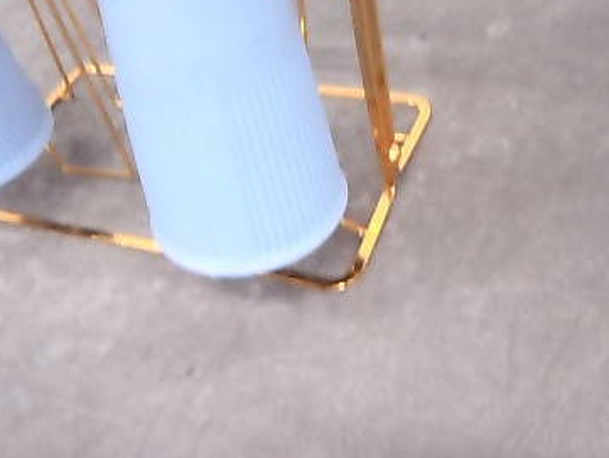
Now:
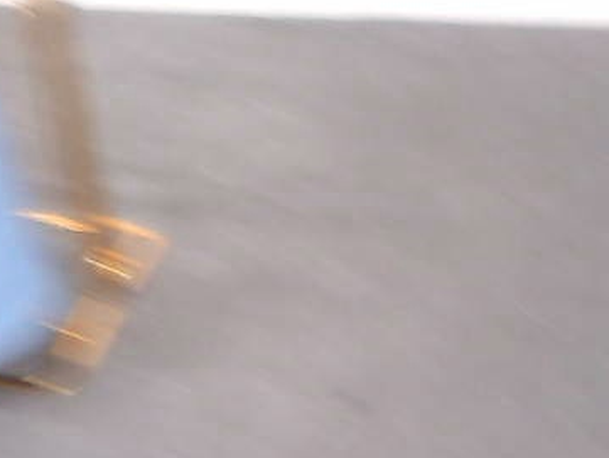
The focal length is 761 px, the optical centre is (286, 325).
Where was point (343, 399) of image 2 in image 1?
out of view
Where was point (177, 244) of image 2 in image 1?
[451, 114]
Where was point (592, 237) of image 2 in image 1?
out of view
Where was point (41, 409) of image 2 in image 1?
[319, 305]
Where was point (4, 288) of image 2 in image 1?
[294, 192]
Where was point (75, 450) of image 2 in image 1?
[356, 352]
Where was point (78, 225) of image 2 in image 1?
[341, 94]
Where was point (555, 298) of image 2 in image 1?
out of view
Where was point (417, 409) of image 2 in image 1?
out of view
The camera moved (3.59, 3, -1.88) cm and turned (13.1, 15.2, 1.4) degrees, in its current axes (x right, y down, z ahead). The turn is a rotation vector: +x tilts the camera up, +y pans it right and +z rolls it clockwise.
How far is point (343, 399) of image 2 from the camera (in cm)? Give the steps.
Match in image 1: out of view, so can't triangulate
Depth ≈ 33.3 cm
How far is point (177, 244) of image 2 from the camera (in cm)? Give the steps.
Match in image 1: (451, 114)
Lens distortion: small
Corrected for the turn = (451, 114) rotated by (-13.1, -15.2, -1.4) degrees = (241, 295)
Parallax in x = 241 - 177 = 64 px
Pixels from centre = 241 - 286 = -45 px
Depth = (focal length × move right - pixels from centre × move ahead) / parallax = (761 × 3.59 - (-45) × (-1.88)) / 64 = (2731.99 - 84.6) / 64 = 2647.39 / 64 = 41.4 cm
